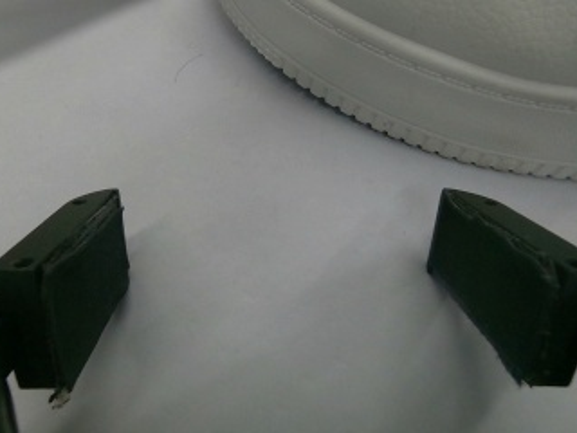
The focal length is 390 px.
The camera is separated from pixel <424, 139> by 120 mm.
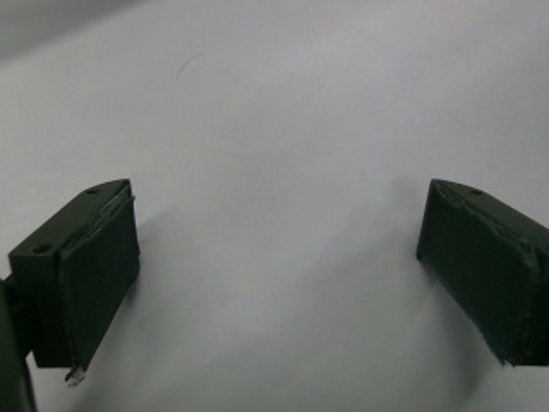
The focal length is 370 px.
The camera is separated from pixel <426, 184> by 116 mm.
